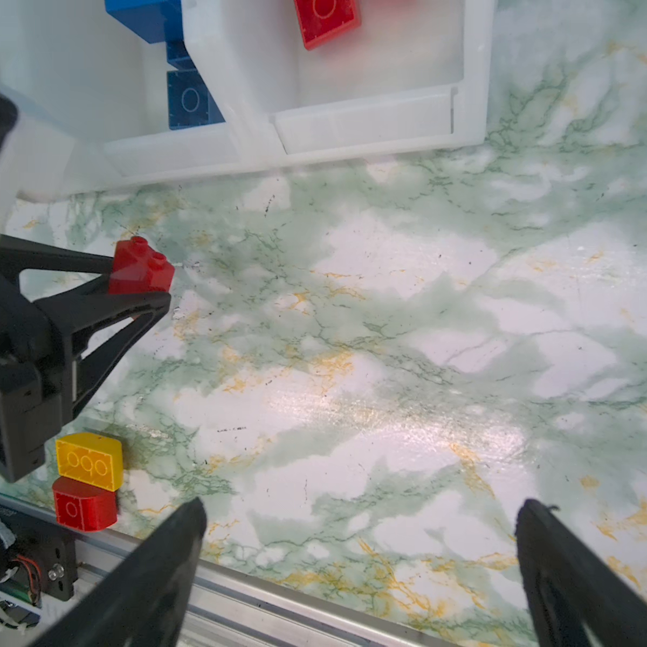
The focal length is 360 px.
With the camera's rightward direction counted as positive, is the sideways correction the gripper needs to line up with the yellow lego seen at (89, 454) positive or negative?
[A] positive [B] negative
B
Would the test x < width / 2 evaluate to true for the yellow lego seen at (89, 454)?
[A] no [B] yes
B
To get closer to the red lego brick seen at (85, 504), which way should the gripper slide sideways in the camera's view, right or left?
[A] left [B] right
A
